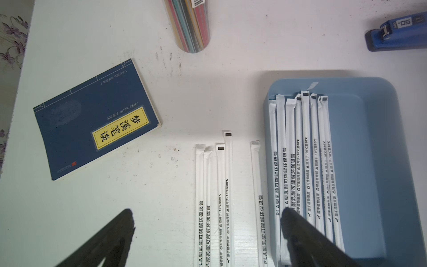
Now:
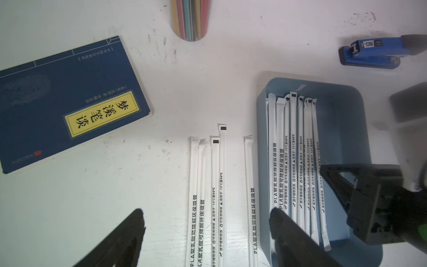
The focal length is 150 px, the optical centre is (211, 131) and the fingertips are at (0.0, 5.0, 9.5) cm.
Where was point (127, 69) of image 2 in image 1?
[138, 87]
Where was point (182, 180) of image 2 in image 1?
[189, 186]
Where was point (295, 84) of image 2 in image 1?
[305, 83]
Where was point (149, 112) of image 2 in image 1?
[158, 124]
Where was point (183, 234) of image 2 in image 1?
[192, 237]
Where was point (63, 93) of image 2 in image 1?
[90, 113]
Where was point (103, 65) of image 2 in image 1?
[119, 86]
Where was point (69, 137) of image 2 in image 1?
[95, 150]
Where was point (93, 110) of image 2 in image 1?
[112, 125]
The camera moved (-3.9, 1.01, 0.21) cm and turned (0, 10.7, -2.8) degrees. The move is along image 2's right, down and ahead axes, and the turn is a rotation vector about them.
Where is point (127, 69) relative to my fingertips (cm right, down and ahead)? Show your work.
Match in image 1: (138, 87)
Lens distortion: small
Without the rotation = (138, 87) rotated by (0, -10.7, 2.8) degrees = (102, 77)
Parallax in x = 102 - 127 = -25 px
Pixels from centre = 102 - 211 = -109 px
Depth = (focal length · move right - pixels from centre · move ahead) / parallax = (150 · (-3.9) - (-109) · 0.21) / (-25) = (-585 - (-22.89)) / (-25) = -562.11 / (-25) = 22.5 cm
Right of the camera ≈ -12.6 cm
Down from the camera ≈ -8.8 cm
From the fingertips = (right, down, depth) - fingertips = (-12.6, -8.8, 22.5) - (0.0, 5.0, 9.5) = (-12.6, -13.8, 13.0) cm
Between the fingers? no
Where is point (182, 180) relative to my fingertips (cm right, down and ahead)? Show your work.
Match in image 1: (189, 186)
Lens distortion: small
Without the rotation = (189, 186) rotated by (0, -10.7, 2.8) degrees = (156, 187)
Parallax in x = 156 - 182 = -26 px
Pixels from centre = 156 - 211 = -55 px
Depth = (focal length · move right - pixels from centre · move ahead) / parallax = (150 · (-3.9) - (-55) · 0.21) / (-26) = (-585 - (-11.55)) / (-26) = -573.45 / (-26) = 22.1 cm
Right of the camera ≈ -4.2 cm
Down from the camera ≈ 6.8 cm
From the fingertips = (right, down, depth) - fingertips = (-4.2, 6.8, 22.1) - (0.0, 5.0, 9.5) = (-4.2, 1.8, 12.6) cm
Between the fingers? no
